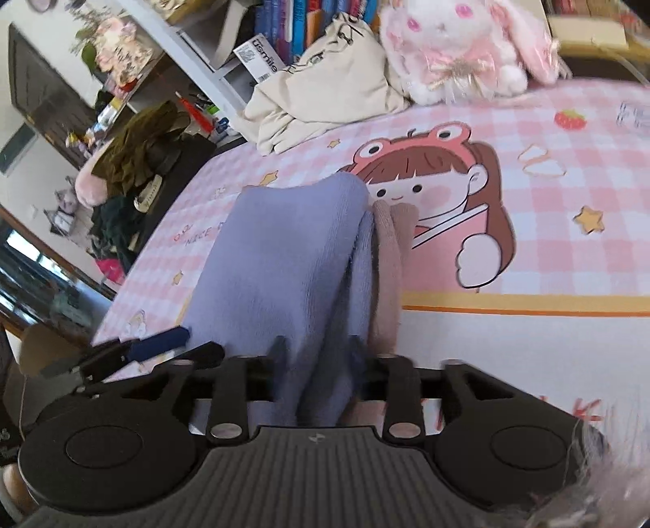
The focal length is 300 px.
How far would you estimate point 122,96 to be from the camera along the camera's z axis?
0.672 meters

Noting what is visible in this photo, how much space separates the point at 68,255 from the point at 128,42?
90.35 inches

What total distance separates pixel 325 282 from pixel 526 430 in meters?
0.118

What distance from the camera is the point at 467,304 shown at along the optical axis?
17.7 centimetres

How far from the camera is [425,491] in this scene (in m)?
0.040

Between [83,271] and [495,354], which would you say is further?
[83,271]

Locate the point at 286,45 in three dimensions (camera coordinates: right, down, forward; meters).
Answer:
(-0.053, -0.414, 0.444)

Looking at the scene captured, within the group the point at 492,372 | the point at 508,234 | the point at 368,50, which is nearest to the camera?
the point at 492,372

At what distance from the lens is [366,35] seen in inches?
13.48

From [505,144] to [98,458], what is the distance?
12.98 inches

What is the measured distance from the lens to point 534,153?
20.4 cm

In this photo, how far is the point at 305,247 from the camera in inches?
6.57

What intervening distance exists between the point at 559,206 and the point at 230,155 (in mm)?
620

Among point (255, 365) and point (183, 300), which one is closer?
point (255, 365)

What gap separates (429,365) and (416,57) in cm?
32.9

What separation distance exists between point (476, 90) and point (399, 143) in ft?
0.386

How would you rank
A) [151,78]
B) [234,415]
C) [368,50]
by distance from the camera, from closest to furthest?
[234,415] < [368,50] < [151,78]

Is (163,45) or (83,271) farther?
(83,271)

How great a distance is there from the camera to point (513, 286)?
0.537 feet

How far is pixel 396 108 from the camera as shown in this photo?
1.140ft

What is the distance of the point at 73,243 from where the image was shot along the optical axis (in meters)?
1.957

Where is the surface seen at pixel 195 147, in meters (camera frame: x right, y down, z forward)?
(-0.306, -0.315, 0.685)

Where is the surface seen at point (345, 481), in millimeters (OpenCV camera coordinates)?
(5, 37, 44)
